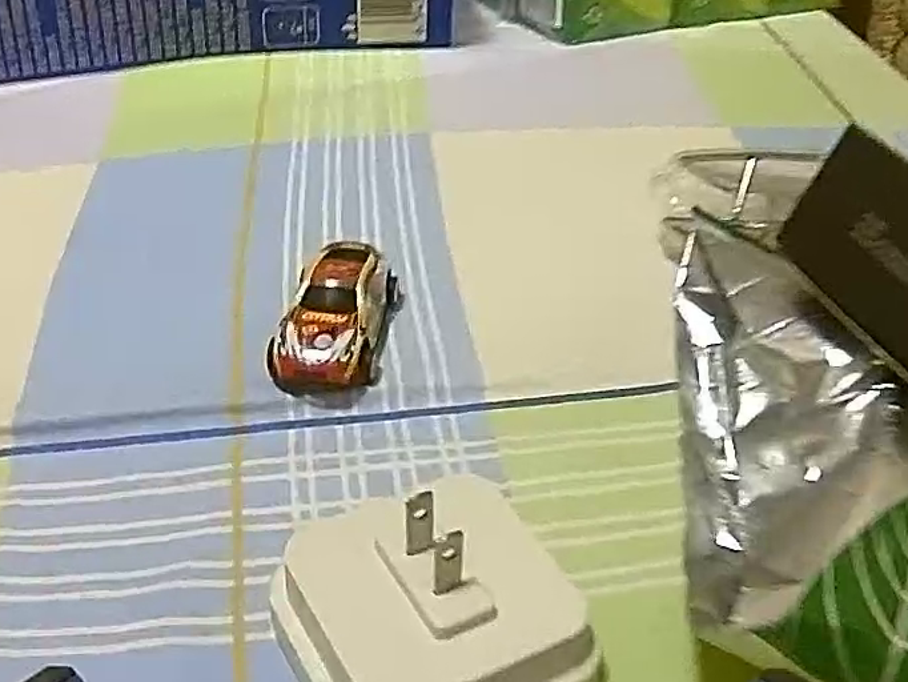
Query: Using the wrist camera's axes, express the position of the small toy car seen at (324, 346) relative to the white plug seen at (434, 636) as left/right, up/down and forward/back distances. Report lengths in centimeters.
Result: left by 3.2 cm; up by 6.8 cm; forward by 8.8 cm
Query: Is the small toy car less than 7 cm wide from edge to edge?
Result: yes
